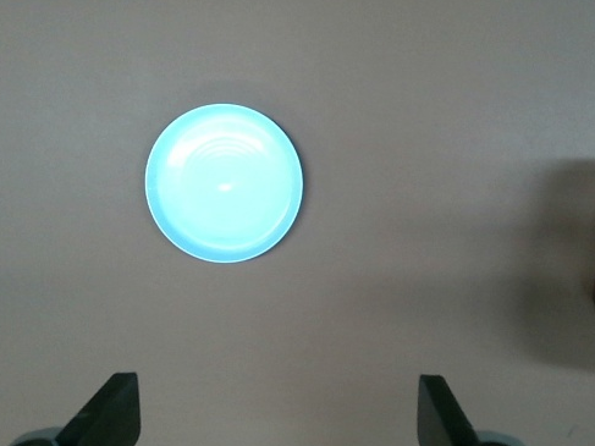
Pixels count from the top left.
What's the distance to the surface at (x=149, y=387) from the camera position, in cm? It's about 60.5cm away.
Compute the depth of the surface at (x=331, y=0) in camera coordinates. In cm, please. It's 54.3cm away.
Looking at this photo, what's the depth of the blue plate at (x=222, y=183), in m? Looks like 0.566m.
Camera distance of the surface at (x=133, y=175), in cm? 57.7cm.
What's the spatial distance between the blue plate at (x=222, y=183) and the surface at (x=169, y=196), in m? The distance is about 0.067m.
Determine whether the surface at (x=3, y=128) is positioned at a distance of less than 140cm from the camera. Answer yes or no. Yes.
